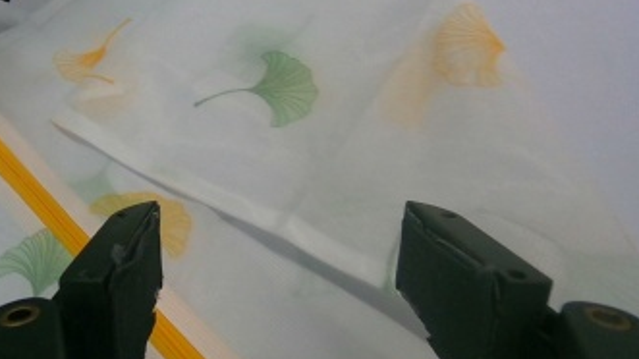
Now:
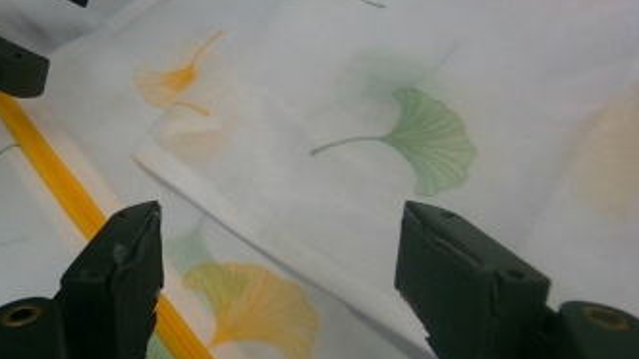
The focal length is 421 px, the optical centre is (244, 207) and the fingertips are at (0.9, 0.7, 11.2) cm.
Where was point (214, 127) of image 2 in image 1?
[119, 92]
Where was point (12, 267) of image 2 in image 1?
out of view
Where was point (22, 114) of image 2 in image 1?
out of view
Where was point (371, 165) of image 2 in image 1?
[240, 109]
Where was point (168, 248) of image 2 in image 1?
[80, 187]
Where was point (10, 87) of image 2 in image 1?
out of view
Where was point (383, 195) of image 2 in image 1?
[249, 131]
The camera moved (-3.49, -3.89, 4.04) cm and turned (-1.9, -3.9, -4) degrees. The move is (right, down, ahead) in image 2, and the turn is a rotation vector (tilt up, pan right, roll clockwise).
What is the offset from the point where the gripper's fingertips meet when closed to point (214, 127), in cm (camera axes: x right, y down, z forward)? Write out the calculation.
Same point in image 1: (119, 92)
Lens distortion: small
With the camera's turn undone = (119, 92) rotated by (1.9, 3.9, 4) degrees = (157, 72)
Parallax in x = 157 - 214 = -57 px
Pixels from centre = 157 - 244 = -87 px
Depth = (focal length * move right - pixels from centre * move ahead) / parallax = (421 * (-3.49) - (-87) * 4.04) / (-57) = (-1469.29 - (-351.48)) / (-57) = -1117.81 / (-57) = 19.6 cm
Right of the camera = (x - centre x) * depth / focal length = (214 - 244) * 19.6 / 421 = -1.4 cm
Down from the camera = (y - centre y) * depth / focal length = (127 - 207) * 19.6 / 421 = -3.7 cm
Offset = (right, down, depth) - fingertips = (-1.4, -3.7, 19.6) - (0.9, 0.7, 11.2) = (-2.3, -4.4, 8.4) cm
Is that point where the fingertips would close? no
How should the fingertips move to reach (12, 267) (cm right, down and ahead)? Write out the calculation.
Same point in image 1: out of view, so can't triangulate
Depth ~ 17.7 cm
Right of the camera = (x - centre x) * depth / focal length = (12 - 244) * 17.7 / 421 = -9.8 cm
Down from the camera = (y - centre y) * depth / focal length = (267 - 207) * 17.7 / 421 = 2.5 cm
Offset = (right, down, depth) - fingertips = (-9.8, 2.5, 17.7) - (0.9, 0.7, 11.2) = (-10.7, 1.8, 6.5) cm
Is that point where the fingertips would close? no
